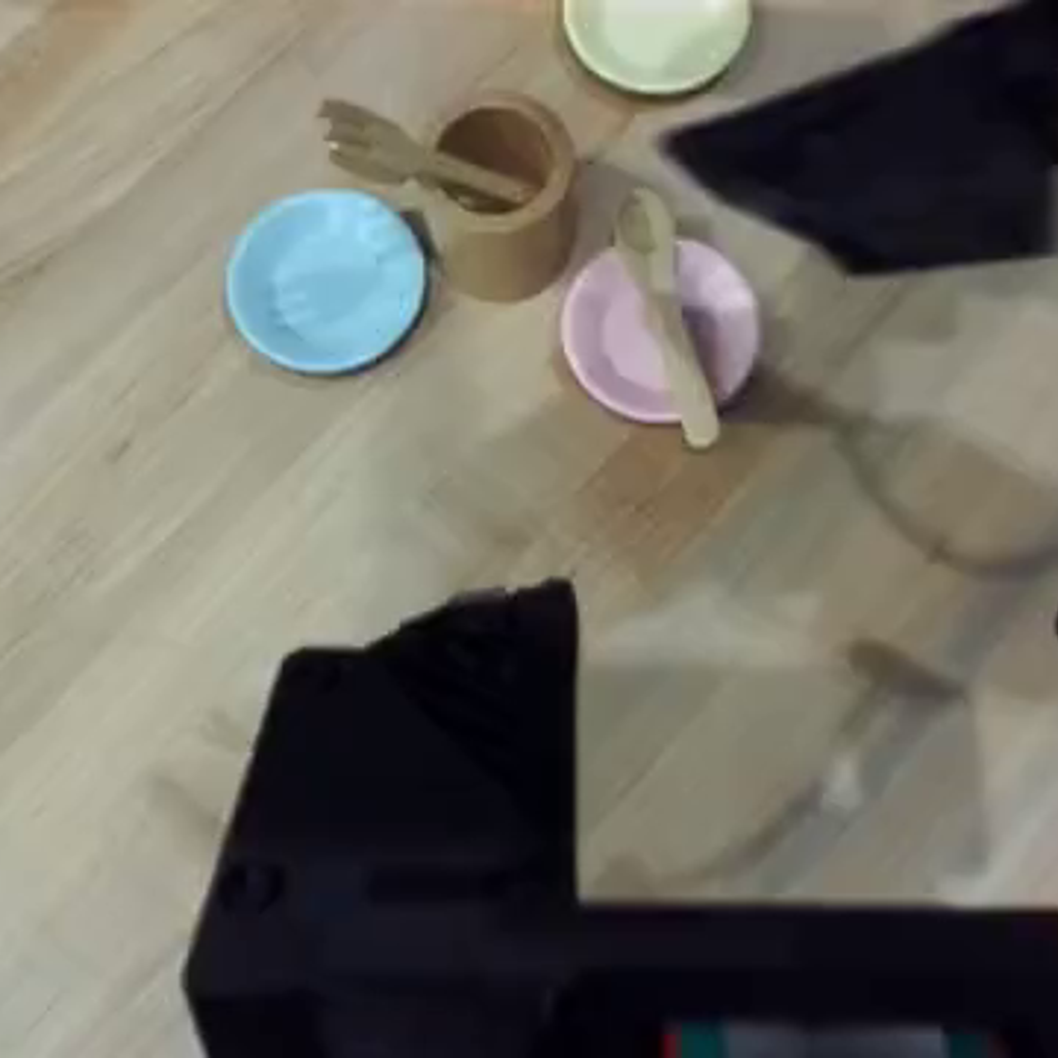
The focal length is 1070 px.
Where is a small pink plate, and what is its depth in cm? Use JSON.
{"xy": [609, 348], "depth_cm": 43.1}
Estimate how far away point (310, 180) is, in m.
0.452
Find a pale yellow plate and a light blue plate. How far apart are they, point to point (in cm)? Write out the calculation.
Pale yellow plate: pixel (656, 45), depth ≈ 46.1 cm
Light blue plate: pixel (330, 254), depth ≈ 44.0 cm
Difference across the image ≈ 16.6 cm
Depth difference = 46.1 − 44.0 = 2.1 cm
Total distance = √(difference across the image² + depth difference²) = √(16.6² + 2.1²) = 16.7 cm
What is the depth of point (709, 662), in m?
0.408
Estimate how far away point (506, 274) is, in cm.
42.0
